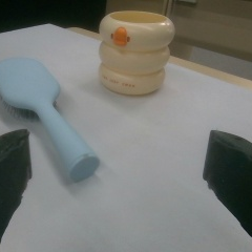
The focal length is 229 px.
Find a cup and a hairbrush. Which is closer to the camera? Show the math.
Cup: pixel (136, 50), depth ≈ 29.6 cm
Hairbrush: pixel (37, 107), depth ≈ 25.5 cm
Compare the depths: 25.5 < 29.6
Closer to the camera: hairbrush
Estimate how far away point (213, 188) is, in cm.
9.0
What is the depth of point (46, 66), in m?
0.434
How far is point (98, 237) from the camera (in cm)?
16.9
